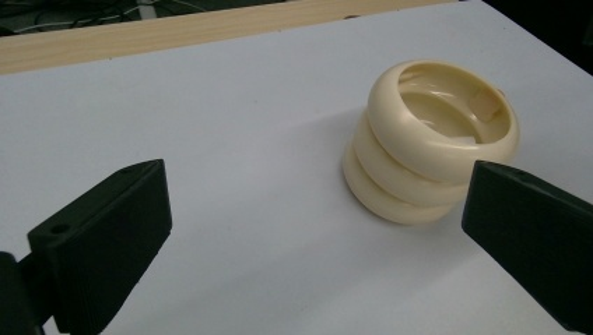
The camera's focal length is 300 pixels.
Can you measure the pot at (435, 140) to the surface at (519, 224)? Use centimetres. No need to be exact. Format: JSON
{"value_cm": 11}
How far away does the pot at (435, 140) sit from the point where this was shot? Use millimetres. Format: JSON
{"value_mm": 184}
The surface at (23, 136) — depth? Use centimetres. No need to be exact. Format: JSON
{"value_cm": 26}
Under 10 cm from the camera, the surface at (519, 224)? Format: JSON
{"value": true}
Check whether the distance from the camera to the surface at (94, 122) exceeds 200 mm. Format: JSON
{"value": true}
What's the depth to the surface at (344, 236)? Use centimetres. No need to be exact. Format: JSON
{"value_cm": 24}
